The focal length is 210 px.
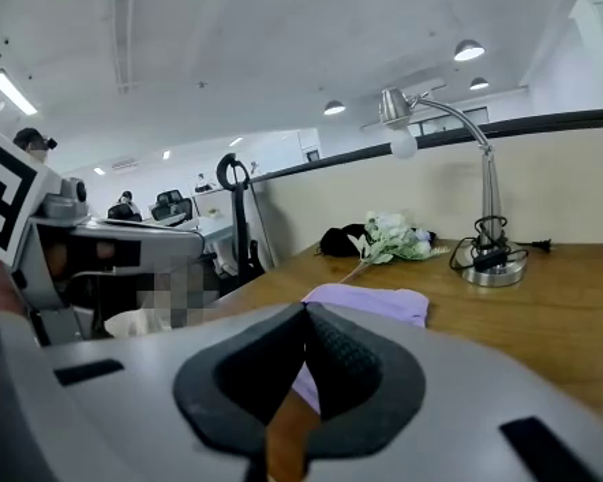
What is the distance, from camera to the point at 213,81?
3100 mm

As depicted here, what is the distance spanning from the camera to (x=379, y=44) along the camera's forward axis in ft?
8.73

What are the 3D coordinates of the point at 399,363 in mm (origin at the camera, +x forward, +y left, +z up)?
(56, -29, -38)

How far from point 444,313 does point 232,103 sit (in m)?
4.98

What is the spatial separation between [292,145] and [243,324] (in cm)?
590.1

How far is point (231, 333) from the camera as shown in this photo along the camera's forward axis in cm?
7.6

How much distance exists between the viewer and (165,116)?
3.23 meters

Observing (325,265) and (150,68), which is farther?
(150,68)

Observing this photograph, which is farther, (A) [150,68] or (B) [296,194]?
(A) [150,68]

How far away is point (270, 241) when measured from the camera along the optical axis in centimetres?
126.3

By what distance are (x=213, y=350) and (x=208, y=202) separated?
2293 millimetres

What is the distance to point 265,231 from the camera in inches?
50.32

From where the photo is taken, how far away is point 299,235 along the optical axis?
3.314ft

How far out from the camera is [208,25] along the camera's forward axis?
1.89 m

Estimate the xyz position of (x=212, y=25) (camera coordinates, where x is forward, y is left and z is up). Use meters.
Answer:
(1.919, 1.413, 3.166)

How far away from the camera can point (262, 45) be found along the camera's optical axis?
102.75 inches

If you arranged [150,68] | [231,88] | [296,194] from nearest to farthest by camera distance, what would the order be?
[296,194]
[150,68]
[231,88]

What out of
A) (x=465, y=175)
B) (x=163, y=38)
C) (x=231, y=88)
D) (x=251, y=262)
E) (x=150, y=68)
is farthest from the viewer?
(x=231, y=88)

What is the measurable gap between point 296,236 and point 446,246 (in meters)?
0.69

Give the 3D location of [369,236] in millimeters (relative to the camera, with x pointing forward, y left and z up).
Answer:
(527, -177, 8)

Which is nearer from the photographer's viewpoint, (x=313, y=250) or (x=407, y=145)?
(x=407, y=145)

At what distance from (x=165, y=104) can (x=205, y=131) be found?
111.3cm

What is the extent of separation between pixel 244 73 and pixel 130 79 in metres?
2.23
